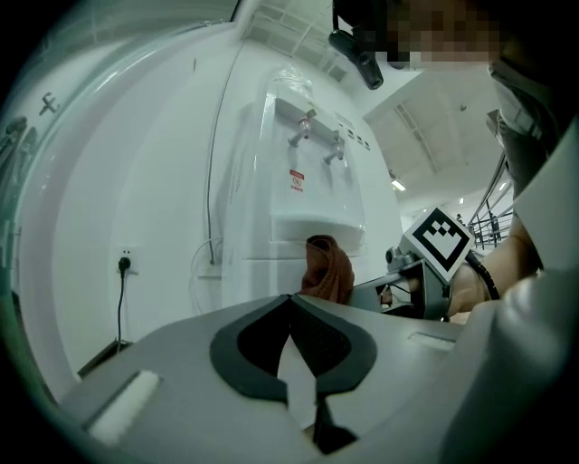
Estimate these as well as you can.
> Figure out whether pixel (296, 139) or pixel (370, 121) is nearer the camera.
pixel (296, 139)
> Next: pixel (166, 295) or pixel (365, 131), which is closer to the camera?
pixel (166, 295)
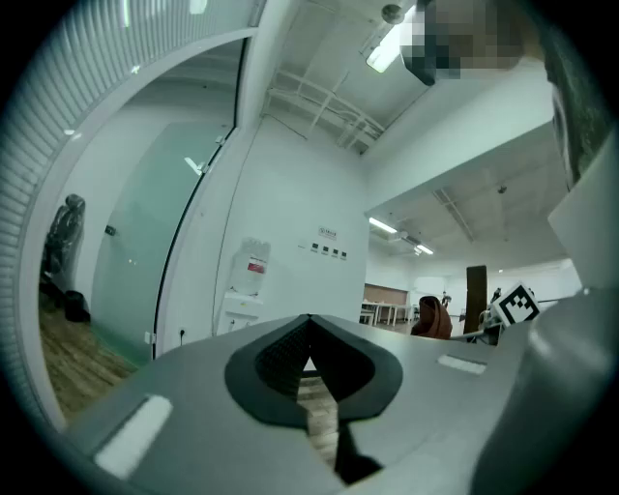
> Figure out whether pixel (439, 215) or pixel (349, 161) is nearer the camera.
pixel (349, 161)
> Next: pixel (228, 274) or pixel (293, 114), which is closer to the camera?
pixel (228, 274)
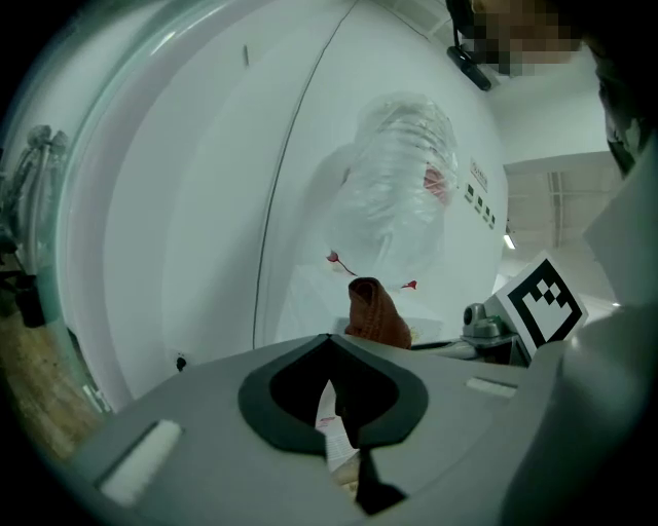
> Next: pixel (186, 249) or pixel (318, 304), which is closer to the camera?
pixel (318, 304)
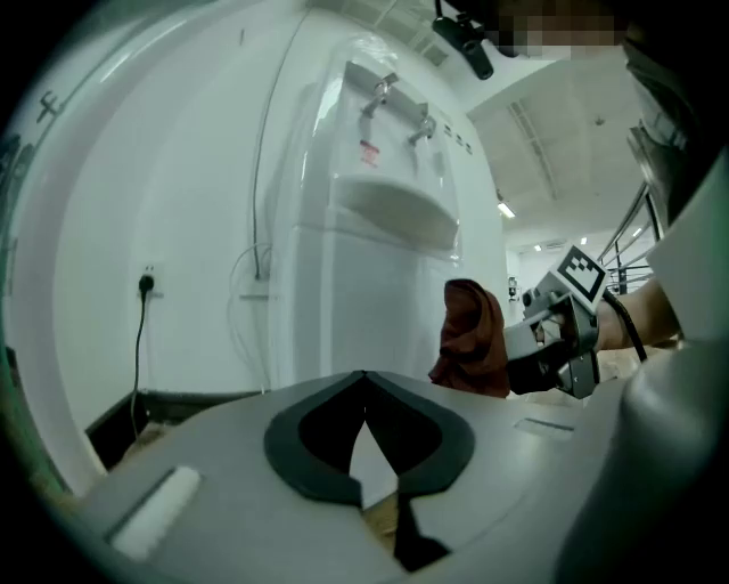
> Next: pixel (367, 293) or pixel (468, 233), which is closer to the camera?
pixel (367, 293)
